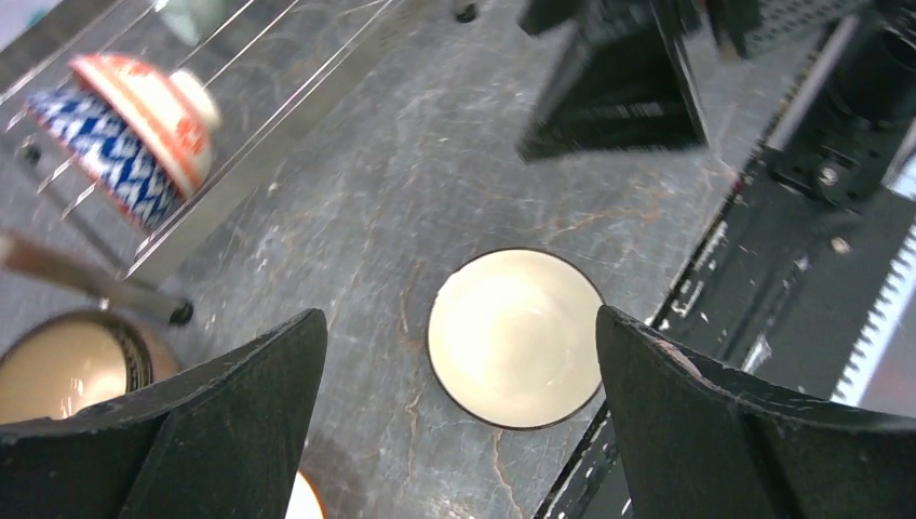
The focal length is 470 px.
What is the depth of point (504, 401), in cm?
28.7
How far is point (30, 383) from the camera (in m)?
0.32
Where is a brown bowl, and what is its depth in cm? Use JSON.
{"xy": [86, 357], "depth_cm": 32.9}
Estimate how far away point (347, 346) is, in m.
0.36
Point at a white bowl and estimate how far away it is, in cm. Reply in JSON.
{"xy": [510, 335], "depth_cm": 31.8}
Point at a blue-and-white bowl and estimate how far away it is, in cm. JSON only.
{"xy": [75, 114], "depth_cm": 29.4}
